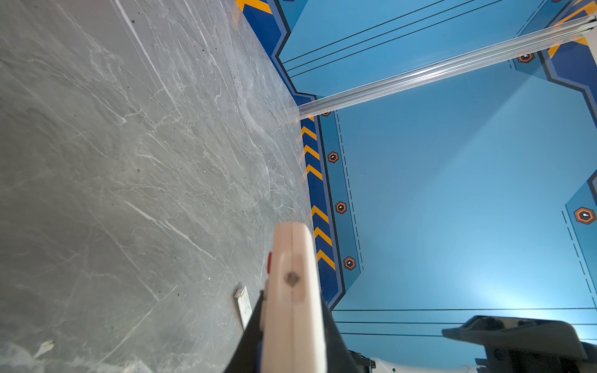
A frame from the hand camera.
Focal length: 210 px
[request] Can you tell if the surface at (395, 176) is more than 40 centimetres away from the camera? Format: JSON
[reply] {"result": true}
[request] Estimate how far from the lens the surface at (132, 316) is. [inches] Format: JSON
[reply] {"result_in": 6.5}
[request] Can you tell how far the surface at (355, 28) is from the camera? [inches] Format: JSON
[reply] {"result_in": 23.0}
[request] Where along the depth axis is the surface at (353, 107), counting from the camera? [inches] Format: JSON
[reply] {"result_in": 34.5}
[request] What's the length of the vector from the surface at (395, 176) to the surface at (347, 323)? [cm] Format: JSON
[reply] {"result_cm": 53.6}
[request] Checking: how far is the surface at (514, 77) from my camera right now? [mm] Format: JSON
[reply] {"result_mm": 700}
